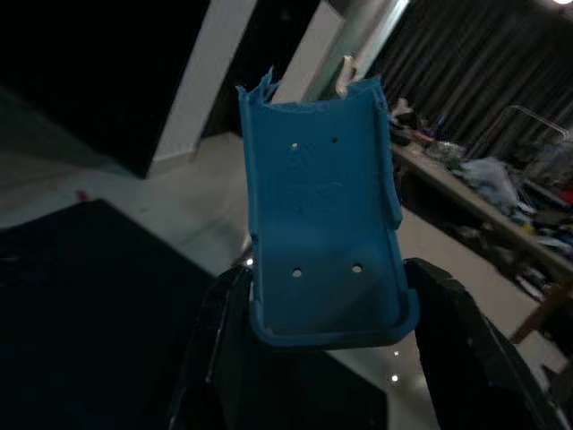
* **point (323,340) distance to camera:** 97 millimetres
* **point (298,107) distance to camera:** 126 millimetres
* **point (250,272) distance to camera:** 116 millimetres
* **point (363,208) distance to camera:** 113 millimetres
